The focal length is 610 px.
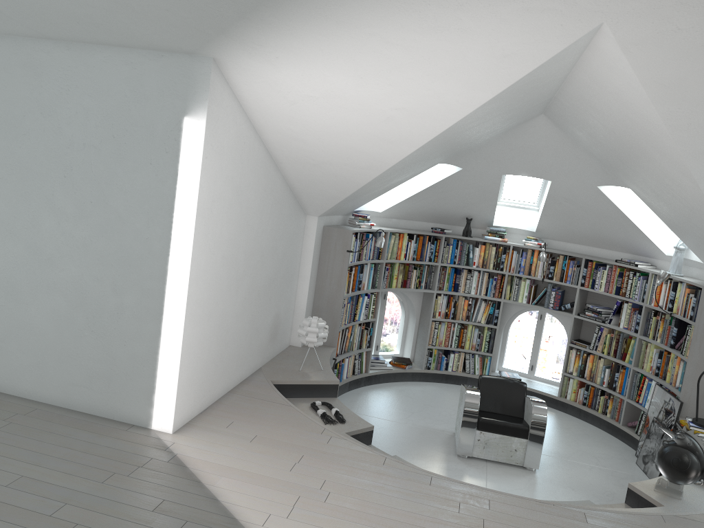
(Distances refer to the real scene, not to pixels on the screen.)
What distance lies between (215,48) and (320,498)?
290 cm

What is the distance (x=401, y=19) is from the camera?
3.25 m

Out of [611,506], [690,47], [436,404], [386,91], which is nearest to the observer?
[690,47]

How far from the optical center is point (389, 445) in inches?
245

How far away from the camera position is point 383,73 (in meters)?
3.77

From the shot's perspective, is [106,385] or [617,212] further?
[617,212]

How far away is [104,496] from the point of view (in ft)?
11.3

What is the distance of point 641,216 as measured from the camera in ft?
22.9

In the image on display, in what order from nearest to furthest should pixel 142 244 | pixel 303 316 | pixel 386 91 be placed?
pixel 386 91, pixel 142 244, pixel 303 316

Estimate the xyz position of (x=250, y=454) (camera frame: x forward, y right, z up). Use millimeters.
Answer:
(4166, -693, -1424)

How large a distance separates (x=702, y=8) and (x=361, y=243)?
489cm

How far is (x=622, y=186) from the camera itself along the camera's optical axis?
20.9ft

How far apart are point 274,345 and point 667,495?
3722mm

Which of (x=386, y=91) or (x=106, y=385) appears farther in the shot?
(x=106, y=385)

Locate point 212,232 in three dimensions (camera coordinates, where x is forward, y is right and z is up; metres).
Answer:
(4.42, -1.01, 0.10)

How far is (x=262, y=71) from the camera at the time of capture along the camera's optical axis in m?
4.04

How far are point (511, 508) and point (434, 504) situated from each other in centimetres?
52

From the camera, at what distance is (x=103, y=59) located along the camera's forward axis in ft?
13.7

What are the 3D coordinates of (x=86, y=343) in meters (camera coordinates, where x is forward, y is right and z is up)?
(4.39, -1.91, -0.70)

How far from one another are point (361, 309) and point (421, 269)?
3.73ft

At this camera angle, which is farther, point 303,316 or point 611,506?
point 303,316

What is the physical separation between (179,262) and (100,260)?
0.61m
